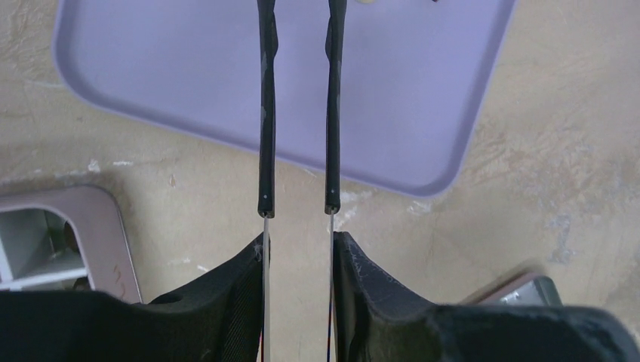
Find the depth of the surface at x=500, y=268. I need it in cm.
32.3 cm.
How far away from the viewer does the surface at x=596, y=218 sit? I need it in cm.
34.0 cm.
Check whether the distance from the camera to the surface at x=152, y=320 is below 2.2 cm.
Nope.
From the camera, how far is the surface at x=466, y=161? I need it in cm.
29.4 cm.
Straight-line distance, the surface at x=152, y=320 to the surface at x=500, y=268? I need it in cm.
35.0 cm.
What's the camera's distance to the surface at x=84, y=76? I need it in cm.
21.6 cm.
